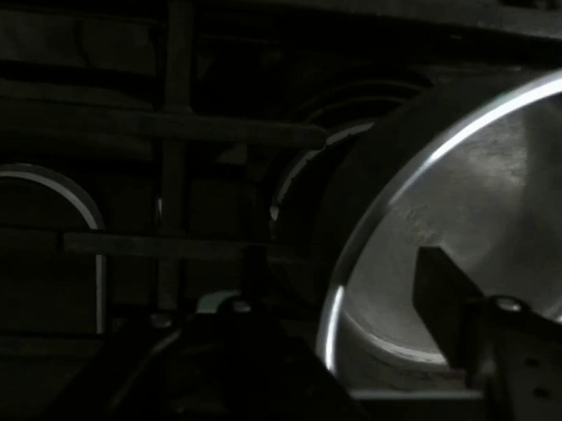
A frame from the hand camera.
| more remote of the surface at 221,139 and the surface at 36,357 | The surface at 36,357 |
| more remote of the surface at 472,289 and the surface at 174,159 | The surface at 174,159 |
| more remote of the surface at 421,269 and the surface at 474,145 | The surface at 474,145 |
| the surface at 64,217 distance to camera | 0.237 m |
